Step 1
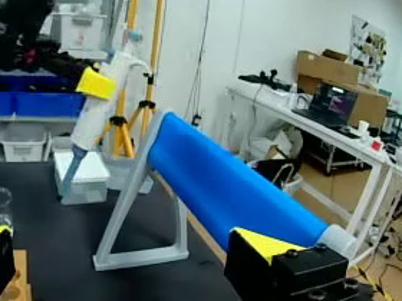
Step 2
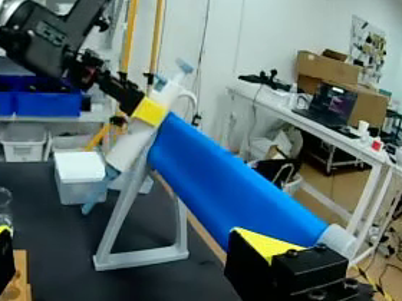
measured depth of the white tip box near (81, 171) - 0.60 m
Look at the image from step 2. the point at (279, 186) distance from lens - 1.77 m
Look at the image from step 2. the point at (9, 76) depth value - 1.87 m
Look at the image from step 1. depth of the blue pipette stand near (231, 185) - 0.26 m
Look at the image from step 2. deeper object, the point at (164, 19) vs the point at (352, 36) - The point at (352, 36)
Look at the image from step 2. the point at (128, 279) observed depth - 0.44 m
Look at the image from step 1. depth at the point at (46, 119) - 1.67 m
